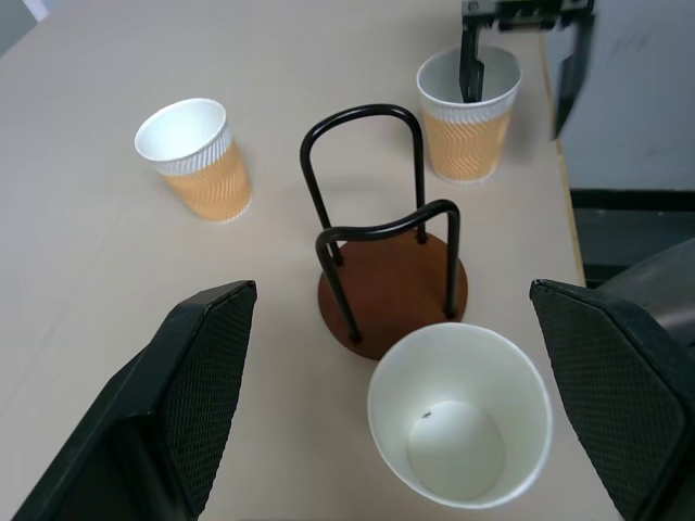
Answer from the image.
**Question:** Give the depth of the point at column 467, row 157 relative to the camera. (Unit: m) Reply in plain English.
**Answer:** The estimated depth of the point at column 467, row 157 from the camera is 0.323 meters.

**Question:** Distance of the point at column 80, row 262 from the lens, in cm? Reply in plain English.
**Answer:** In this image, the depth of the point at column 80, row 262 is roughly 37.4 centimeters.

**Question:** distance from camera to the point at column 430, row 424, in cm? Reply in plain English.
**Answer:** The point at column 430, row 424 sits 24.5 centimeters from the camera.

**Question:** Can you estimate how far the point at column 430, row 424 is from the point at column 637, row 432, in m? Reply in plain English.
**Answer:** The real-world distance between the point at column 637, row 432 and the point at column 430, row 424 is approximately 0.191 meters.

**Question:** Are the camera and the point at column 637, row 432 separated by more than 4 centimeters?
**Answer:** yes

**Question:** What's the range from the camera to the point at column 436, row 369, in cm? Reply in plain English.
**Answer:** The distance between the lens and the point at column 436, row 369 is 21.9 centimeters.

